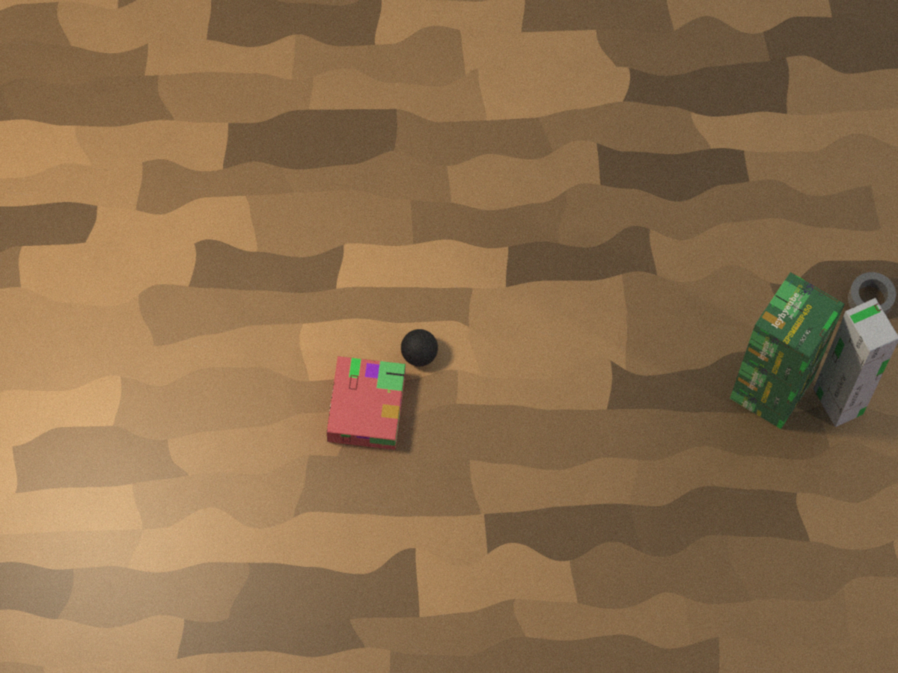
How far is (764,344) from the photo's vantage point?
2.438 metres

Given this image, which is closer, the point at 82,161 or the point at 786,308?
the point at 786,308

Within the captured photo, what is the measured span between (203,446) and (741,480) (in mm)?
563

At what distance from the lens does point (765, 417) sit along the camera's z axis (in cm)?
257.9

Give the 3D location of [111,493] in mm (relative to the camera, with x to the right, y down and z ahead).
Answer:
(-349, 163, 2534)

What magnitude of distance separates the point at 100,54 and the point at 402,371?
0.521m

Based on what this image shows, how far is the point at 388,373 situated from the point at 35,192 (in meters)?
0.448

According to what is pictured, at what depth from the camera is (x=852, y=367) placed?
8.071ft

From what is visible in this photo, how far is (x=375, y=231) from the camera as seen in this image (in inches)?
104.81

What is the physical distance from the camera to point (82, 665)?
2461 mm

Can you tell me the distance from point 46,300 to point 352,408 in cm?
35.7

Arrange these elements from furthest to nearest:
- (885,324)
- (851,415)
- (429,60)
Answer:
(429,60) → (851,415) → (885,324)

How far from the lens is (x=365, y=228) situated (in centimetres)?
266.3

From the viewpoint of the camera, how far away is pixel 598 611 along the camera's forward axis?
2496 mm

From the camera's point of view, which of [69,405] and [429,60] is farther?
[429,60]

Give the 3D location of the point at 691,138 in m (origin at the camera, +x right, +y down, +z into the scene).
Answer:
(0.269, -0.219, 2.717)

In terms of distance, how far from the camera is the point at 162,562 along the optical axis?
8.221 feet
